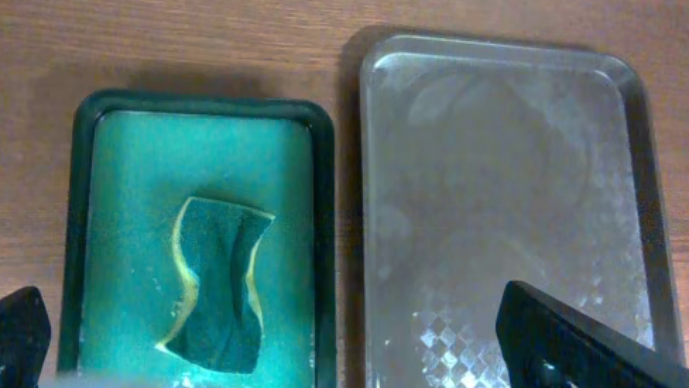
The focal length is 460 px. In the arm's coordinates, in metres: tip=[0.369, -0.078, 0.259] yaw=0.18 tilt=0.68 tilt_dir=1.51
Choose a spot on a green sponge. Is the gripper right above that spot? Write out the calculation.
Green sponge: at (213, 337)
Where the gripper would land: (209, 261)
Error right in the image ≈ 0.005 m
Error up in the image ≈ -0.052 m
Image right, in the arm's axes = (cos(yaw), sin(yaw)) = (cos(0.18), sin(0.18)) = (0.984, 0.179)
Image up, in the arm's axes = (-sin(yaw), cos(yaw)) = (-0.179, 0.984)
Move = error right × image right + error up × image up = 0.005 × (0.984, 0.179) + (-0.052) × (-0.179, 0.984) = (0.014, -0.050) m
Goal = tip + move = (0.369, -0.078) + (0.014, -0.050) = (0.383, -0.128) m
Distance to move = √(0.014² + (-0.050)²) = 0.052 m
Lined up (within 0.02 m)? 0.052 ≥ 0.02, so no
